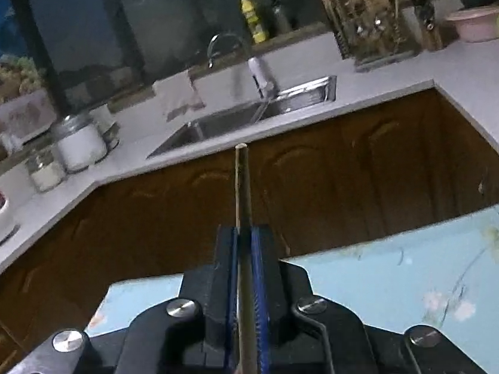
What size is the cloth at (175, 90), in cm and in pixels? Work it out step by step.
True span ≈ 21.0 cm
Edges: (171, 76), (184, 113)
Span in the image = sqrt((184 - 171)^2 + (113 - 76)^2) = 39 px
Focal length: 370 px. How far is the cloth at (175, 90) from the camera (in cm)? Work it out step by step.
Depth = focal length * true span / span in the image = 370 * 21.0 / 39 = 199.2 cm
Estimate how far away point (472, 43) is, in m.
1.257
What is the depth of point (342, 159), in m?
1.253
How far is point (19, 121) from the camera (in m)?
1.987
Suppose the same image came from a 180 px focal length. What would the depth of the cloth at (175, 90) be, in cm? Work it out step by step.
Depth = focal length * true span / span in the image = 180 * 21.0 / 39 = 96.9 cm
